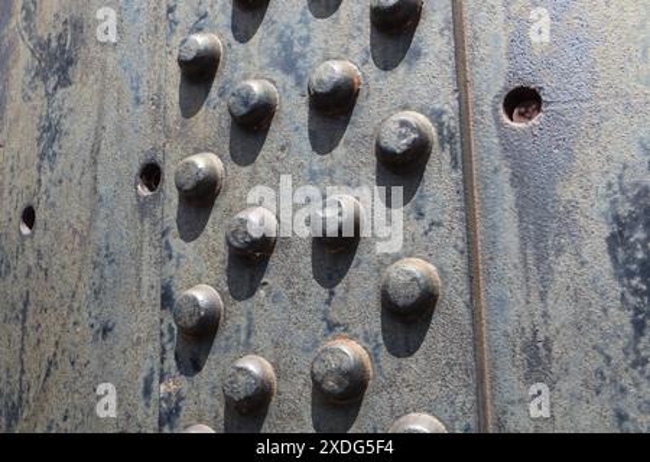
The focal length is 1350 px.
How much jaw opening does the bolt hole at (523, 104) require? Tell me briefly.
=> The width across the bolt hole at (523, 104) works out to 23 millimetres.
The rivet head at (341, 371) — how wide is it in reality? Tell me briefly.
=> The true width of the rivet head at (341, 371) is 36 millimetres.
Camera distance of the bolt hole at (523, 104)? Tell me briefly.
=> The distance between the lens and the bolt hole at (523, 104) is 775 millimetres.
